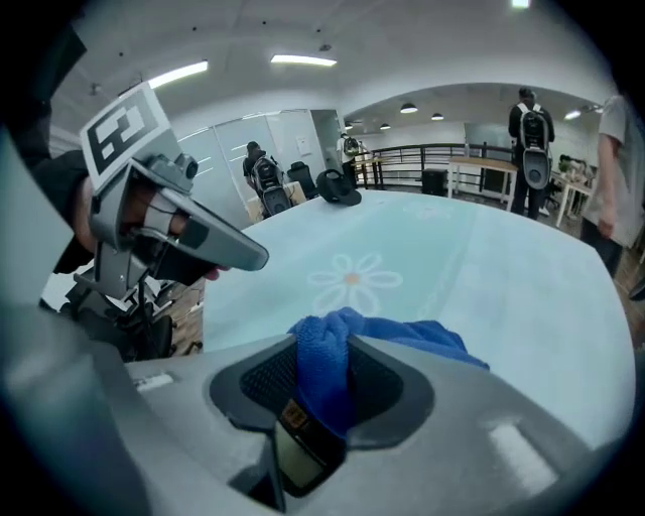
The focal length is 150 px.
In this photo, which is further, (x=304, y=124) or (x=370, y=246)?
(x=304, y=124)

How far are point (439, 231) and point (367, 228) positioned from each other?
0.17 meters

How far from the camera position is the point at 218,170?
7.739ft

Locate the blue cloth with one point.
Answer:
(402, 338)

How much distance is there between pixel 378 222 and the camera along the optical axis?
39.2 centimetres

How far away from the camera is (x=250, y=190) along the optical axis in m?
2.87

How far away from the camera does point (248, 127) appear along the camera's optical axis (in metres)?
2.33

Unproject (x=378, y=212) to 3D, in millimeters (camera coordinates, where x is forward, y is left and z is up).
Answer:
(449, -167, 150)

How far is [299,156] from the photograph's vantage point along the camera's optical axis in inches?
125.25

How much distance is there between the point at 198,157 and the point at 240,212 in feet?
4.59

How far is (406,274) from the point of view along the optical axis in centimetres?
22.1

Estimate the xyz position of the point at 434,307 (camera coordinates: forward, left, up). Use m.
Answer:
(0.164, -0.139, -0.061)

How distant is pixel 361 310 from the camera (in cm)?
19.2

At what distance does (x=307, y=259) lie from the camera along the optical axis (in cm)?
32.1

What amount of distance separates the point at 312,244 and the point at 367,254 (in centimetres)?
14.3

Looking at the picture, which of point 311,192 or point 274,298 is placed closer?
point 274,298

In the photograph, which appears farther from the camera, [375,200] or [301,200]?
[301,200]

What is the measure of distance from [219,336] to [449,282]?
0.36 metres
